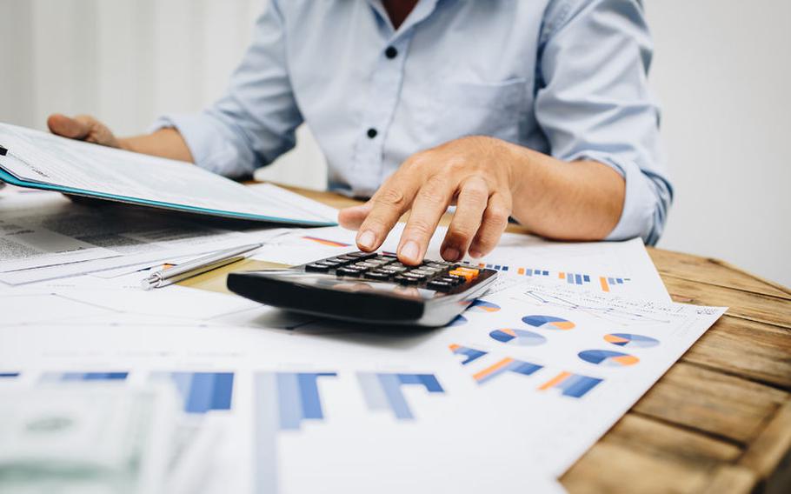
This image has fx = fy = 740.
Measured across, the silver pen comes to 1.1cm.
The camera is separated from the black calculator by 40.7cm.
